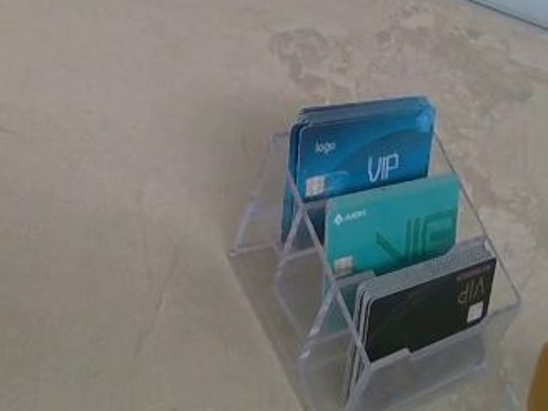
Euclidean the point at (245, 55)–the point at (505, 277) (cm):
20
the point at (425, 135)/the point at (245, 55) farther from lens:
point at (245, 55)
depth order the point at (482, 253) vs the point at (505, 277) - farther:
point at (505, 277)
